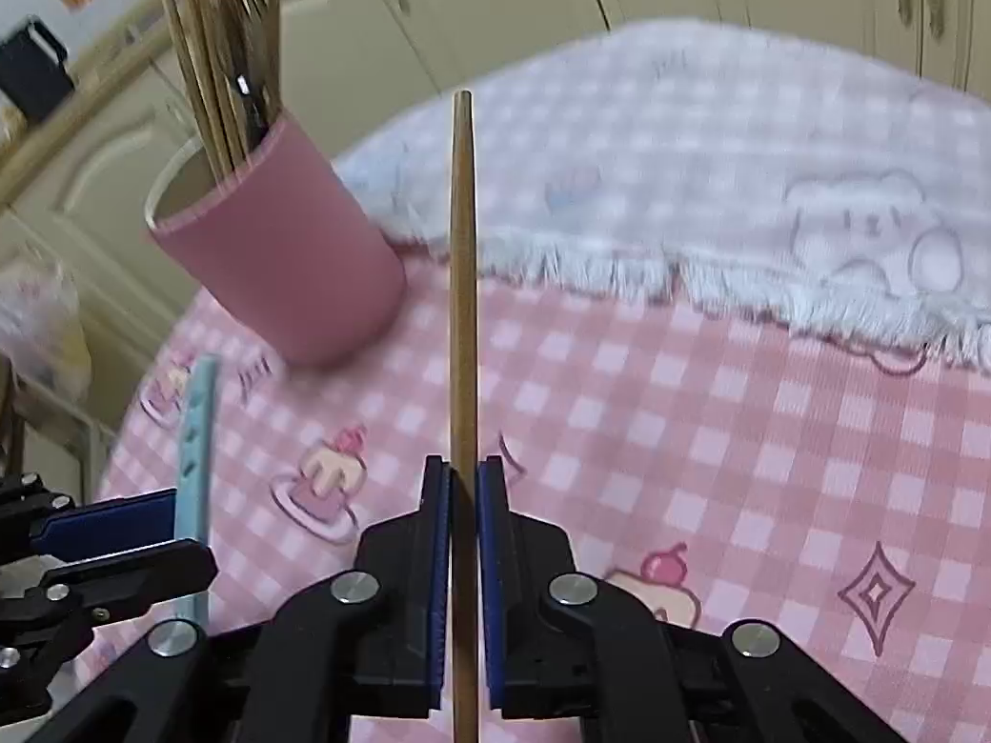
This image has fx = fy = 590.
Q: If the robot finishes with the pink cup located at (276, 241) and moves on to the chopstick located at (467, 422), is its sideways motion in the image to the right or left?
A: right
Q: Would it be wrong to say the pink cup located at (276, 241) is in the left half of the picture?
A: no
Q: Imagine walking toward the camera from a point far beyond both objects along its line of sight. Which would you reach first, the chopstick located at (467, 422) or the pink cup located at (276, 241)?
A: the pink cup
